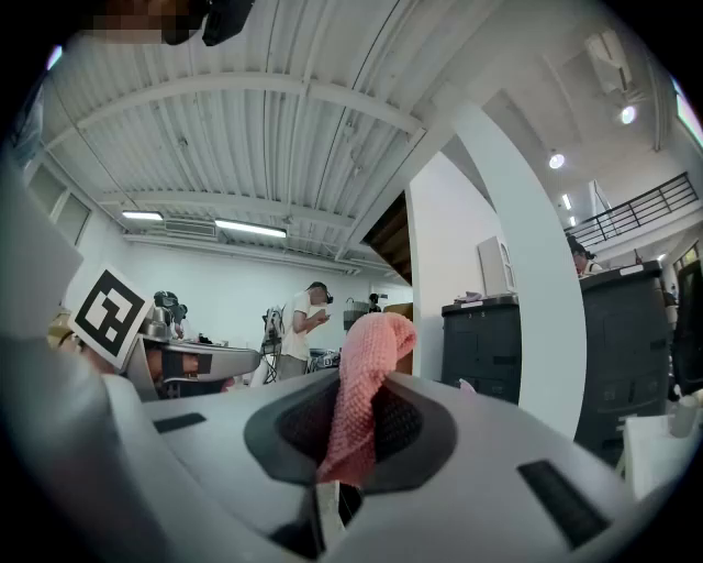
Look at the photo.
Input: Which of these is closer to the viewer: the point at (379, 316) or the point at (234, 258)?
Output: The point at (379, 316)
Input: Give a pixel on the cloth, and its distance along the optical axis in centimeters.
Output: (367, 381), 8 cm
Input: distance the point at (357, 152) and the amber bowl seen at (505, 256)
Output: I don't see an amber bowl.
